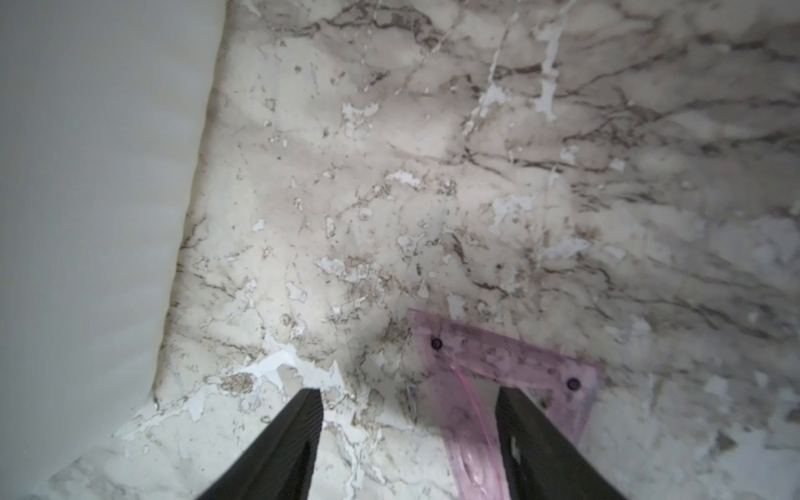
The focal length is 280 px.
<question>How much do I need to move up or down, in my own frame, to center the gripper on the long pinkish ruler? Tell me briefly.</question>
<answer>0.011 meters up relative to the gripper axis.</answer>
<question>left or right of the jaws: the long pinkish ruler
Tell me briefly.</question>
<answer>The long pinkish ruler? right.</answer>
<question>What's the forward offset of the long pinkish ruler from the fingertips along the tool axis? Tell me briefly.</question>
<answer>Estimated 0.014 meters.</answer>
